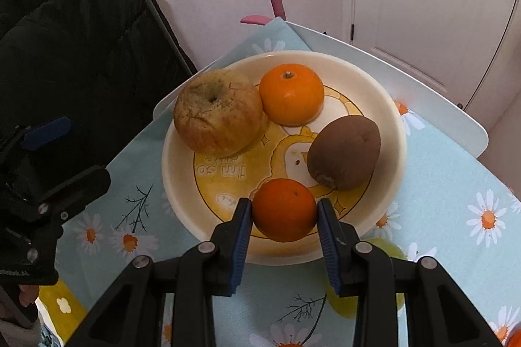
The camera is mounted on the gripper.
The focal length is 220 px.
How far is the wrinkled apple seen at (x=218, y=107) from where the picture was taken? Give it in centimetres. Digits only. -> 15
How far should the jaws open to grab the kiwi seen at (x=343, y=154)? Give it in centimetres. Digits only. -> 5
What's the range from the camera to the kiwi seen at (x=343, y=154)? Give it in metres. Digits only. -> 0.14
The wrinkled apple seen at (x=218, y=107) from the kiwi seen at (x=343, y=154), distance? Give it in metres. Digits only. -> 0.09
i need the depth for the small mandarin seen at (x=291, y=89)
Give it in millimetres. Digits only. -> 171
